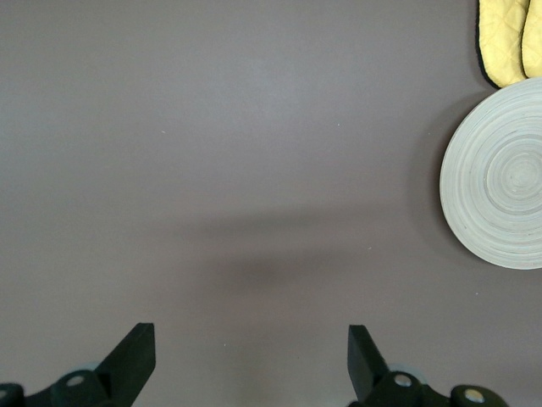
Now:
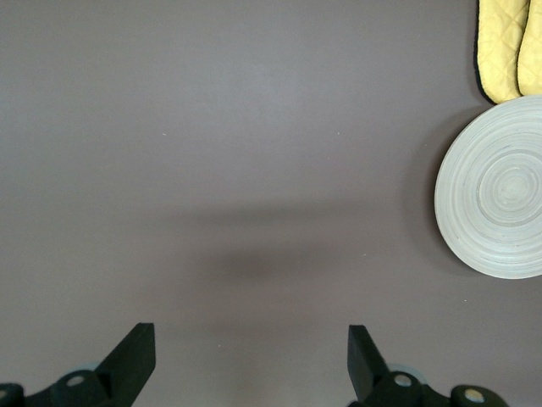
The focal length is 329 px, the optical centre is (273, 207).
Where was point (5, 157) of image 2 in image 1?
[7, 160]
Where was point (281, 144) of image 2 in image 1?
[280, 138]
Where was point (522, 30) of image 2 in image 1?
[526, 11]
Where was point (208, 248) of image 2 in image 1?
[210, 246]
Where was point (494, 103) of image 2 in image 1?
[499, 87]
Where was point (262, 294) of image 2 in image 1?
[266, 291]
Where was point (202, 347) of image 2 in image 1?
[207, 347]
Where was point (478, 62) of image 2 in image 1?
[481, 46]
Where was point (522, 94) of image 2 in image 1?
[527, 76]
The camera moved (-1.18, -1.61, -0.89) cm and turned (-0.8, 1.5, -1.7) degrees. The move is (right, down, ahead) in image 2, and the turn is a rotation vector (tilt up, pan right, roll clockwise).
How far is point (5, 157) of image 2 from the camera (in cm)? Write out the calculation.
Same point in image 1: (7, 160)
Lens distortion: small
Corrected for the turn = (7, 160) rotated by (0.8, -1.5, 1.7) degrees = (-7, 146)
Disparity in x = -7 - 5 = -12 px
Pixels from centre = -7 - 273 = -280 px
Depth = (focal length * move right - pixels from centre * move ahead) / disparity = (329 * (-1.18) - (-280) * (-0.89)) / (-12) = (-388.22 - 249.2) / (-12) = -637.42 / (-12) = 53.1 cm
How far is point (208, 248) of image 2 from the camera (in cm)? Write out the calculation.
Same point in image 1: (210, 246)
Lens distortion: small
Corrected for the turn = (210, 246) rotated by (0.8, -1.5, 1.7) degrees = (200, 240)
Disparity in x = 200 - 208 = -8 px, too small to triangulate
Estimated depth ≈ 56.3 cm
